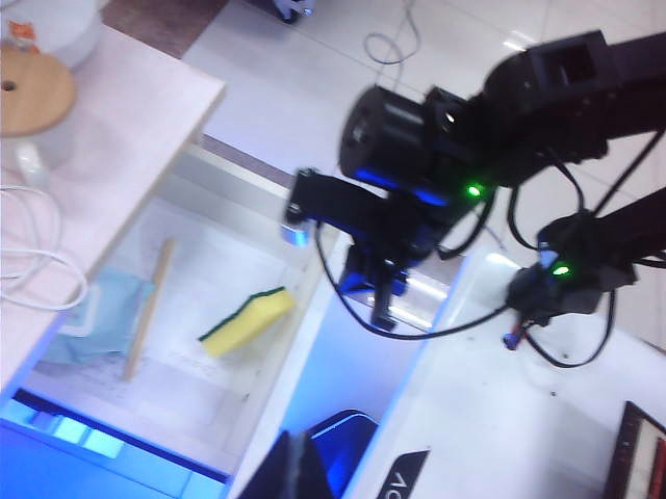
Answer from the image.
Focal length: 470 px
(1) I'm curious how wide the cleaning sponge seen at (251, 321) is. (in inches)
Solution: I'd estimate 1.6 in.
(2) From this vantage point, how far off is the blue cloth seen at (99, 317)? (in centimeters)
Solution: About 56.9 cm from the camera.
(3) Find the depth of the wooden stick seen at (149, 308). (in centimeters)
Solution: It's roughly 60.9 cm from the lens.
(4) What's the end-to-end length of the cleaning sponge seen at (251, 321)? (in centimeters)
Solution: Approximately 12.1 cm.
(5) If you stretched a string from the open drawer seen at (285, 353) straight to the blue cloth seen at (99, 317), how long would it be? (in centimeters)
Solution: Looks like 23.5 cm.
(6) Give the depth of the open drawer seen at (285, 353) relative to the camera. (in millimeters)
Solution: 523 mm from the camera.
